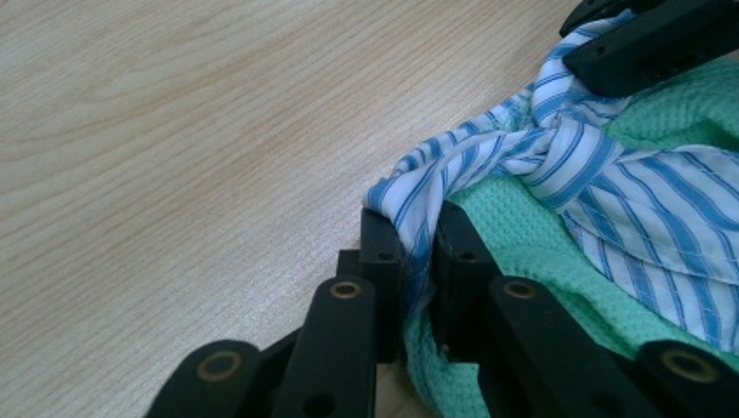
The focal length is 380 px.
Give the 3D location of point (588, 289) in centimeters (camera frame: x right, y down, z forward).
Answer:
(5.3, 1.9, 9.1)

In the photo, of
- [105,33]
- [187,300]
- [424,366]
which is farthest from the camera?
[105,33]

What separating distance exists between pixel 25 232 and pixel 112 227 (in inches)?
0.92

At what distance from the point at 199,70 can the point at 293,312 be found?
0.281 feet

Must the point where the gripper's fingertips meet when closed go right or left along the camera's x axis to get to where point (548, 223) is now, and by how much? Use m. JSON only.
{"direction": "right", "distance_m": 0.037}

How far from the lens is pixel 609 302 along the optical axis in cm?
9.0

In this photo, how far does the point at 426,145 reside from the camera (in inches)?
3.89

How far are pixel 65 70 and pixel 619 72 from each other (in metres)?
0.169

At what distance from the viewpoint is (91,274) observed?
105 millimetres

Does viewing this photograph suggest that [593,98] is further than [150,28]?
No

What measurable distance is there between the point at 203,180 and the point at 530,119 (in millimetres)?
96

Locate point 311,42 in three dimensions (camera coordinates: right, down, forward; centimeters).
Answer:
(-2.1, -5.9, 13.2)

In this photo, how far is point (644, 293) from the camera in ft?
0.298

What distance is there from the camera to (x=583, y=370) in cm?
5.1

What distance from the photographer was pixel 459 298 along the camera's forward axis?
0.074 metres

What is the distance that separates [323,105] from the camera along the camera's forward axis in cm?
12.6

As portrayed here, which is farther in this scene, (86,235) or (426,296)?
(86,235)

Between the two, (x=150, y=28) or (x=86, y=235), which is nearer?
(x=86, y=235)

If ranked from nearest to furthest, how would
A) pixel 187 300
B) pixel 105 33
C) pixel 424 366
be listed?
pixel 424 366 < pixel 187 300 < pixel 105 33

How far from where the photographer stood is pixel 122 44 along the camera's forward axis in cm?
12.6

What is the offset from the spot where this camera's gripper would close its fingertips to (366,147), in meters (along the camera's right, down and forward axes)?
(-0.011, -0.028, 0.009)

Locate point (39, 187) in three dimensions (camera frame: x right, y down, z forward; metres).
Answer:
(-0.097, -0.007, 0.111)

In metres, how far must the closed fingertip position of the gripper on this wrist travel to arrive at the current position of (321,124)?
0.045

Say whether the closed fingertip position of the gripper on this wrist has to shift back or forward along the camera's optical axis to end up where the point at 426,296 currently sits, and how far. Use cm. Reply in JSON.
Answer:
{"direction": "back", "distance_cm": 2.9}

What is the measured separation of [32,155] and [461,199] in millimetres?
127

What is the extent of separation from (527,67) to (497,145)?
6.5 centimetres

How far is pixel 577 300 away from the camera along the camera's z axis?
0.093 meters
